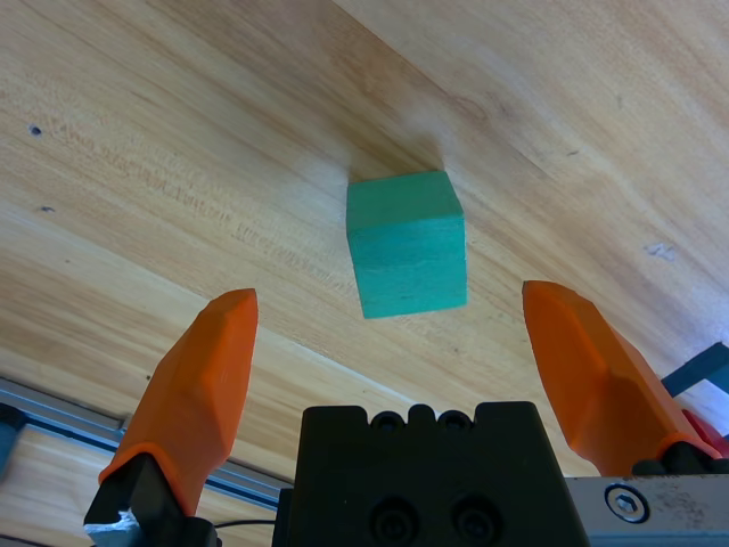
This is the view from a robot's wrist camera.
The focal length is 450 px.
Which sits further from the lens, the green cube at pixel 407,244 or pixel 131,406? pixel 131,406
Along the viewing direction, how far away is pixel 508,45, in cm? 15.6 centimeters
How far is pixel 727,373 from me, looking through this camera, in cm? 25.2 centimeters
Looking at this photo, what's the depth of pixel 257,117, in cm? 16.9 centimeters
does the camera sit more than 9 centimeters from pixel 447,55 yep
